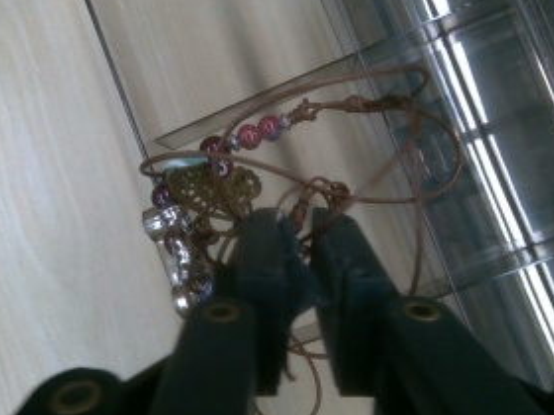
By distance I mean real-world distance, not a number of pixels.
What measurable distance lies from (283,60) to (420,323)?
0.164 metres

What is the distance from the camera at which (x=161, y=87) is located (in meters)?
0.205

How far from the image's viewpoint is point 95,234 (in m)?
0.203

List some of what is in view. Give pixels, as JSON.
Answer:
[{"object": "brown cord necklace", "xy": [256, 133]}]

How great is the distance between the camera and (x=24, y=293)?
202mm

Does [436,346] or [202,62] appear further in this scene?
[202,62]

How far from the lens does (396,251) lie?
0.207 m

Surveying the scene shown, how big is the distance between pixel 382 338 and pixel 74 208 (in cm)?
17.6

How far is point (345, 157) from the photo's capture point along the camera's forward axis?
207 millimetres

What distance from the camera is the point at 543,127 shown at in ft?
0.671

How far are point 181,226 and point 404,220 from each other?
131mm

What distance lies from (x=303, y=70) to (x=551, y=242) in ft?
0.461

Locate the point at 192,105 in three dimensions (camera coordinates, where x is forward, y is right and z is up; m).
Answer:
(0.205, -0.041, 0.049)

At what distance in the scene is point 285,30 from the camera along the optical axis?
20.7cm

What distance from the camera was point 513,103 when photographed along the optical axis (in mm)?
204

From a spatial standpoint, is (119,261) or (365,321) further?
(119,261)

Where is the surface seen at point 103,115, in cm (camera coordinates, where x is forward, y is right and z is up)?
(20.4, -8.4, 4.5)
